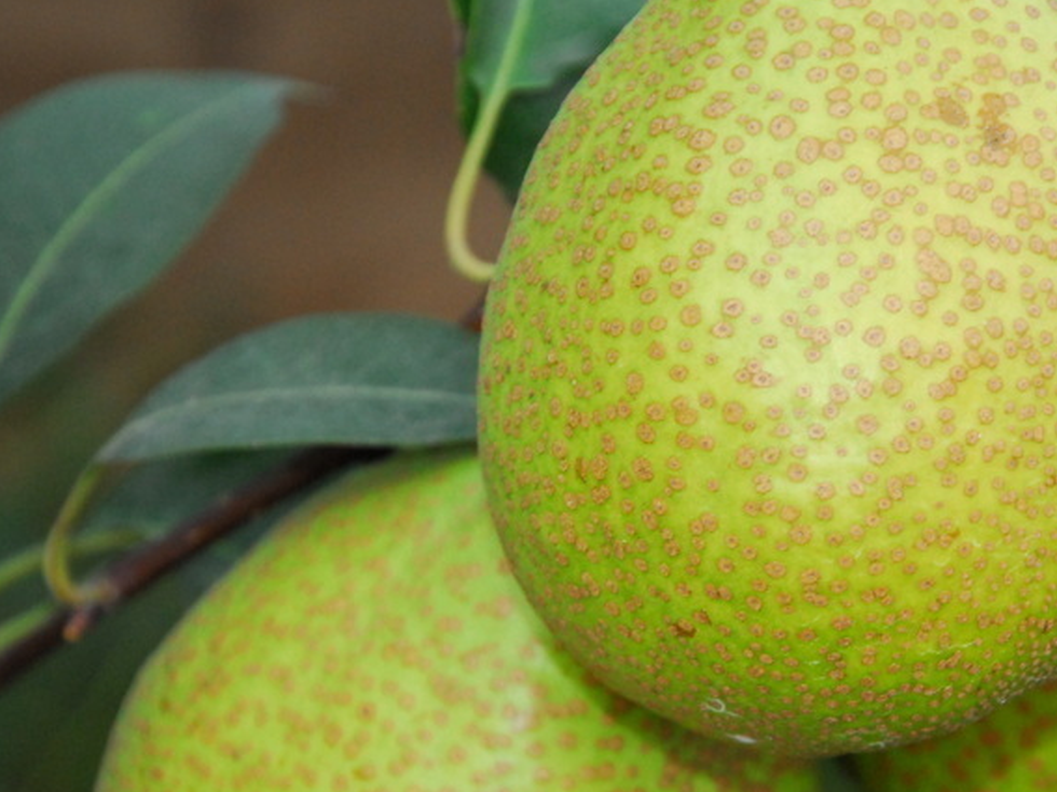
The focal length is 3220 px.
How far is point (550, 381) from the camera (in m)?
0.302
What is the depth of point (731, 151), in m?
0.297
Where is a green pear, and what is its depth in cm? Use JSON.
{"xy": [862, 334], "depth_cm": 29.2}
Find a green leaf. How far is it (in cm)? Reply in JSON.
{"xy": [79, 215], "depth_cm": 40.8}
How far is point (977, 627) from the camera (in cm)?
30.1
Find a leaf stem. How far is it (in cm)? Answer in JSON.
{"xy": [470, 187], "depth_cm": 39.7}
